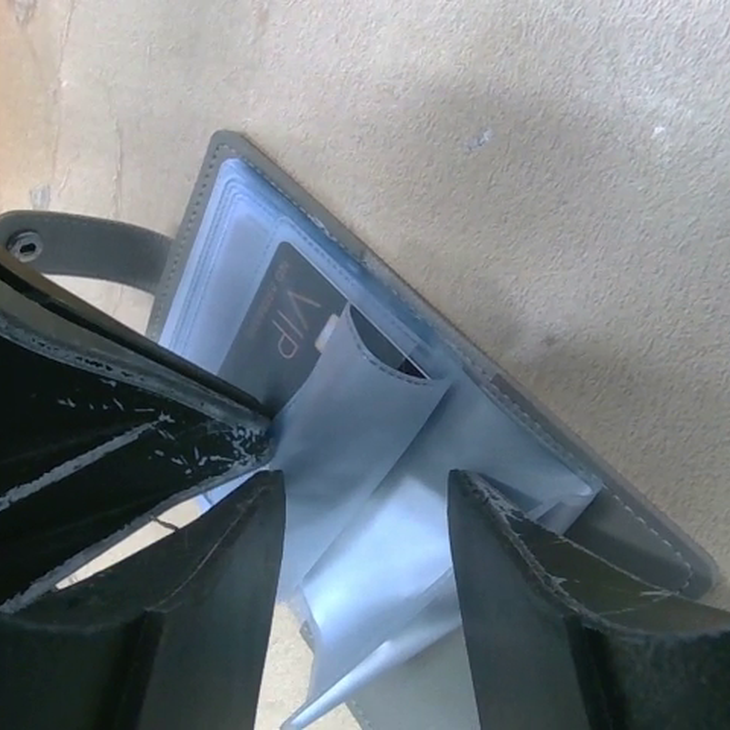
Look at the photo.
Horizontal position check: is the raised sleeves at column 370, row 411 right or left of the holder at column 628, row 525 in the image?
left
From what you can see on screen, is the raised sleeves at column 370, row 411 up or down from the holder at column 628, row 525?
up
